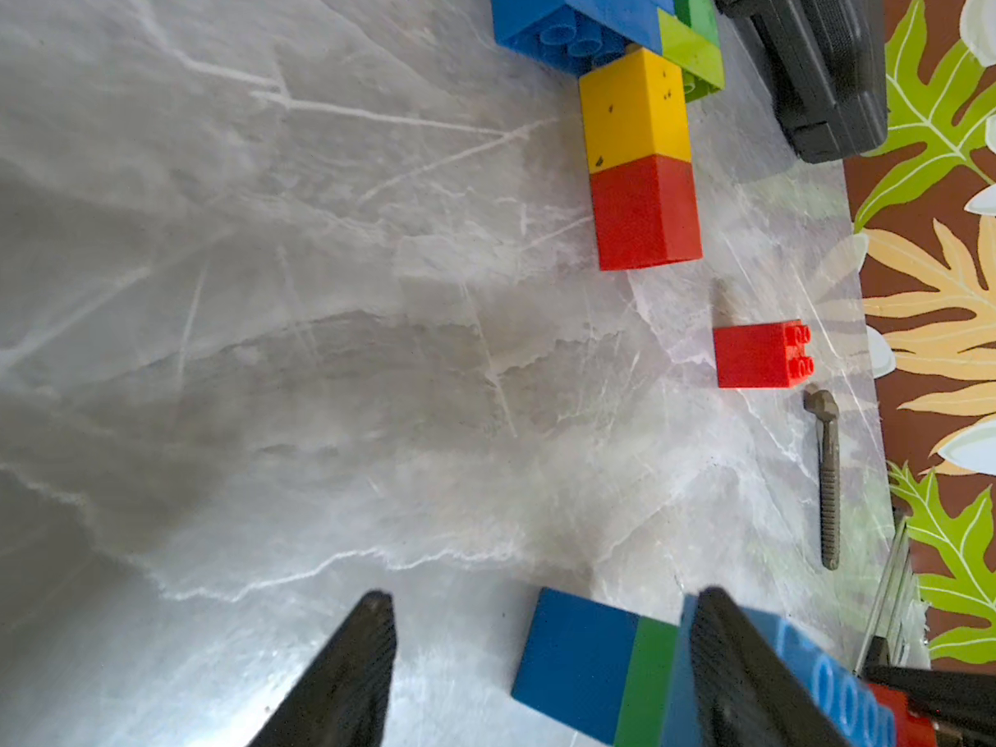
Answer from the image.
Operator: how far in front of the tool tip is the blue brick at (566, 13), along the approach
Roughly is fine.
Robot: 151 millimeters
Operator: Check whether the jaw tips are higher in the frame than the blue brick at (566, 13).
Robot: No
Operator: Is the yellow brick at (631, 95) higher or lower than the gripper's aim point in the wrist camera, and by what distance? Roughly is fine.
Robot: Up: 61 millimeters
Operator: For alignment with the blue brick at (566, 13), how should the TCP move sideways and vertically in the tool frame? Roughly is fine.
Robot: Right: 8 millimeters, up: 88 millimeters
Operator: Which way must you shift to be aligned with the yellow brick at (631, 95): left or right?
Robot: Right
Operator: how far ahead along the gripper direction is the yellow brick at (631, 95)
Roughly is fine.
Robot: 166 millimeters
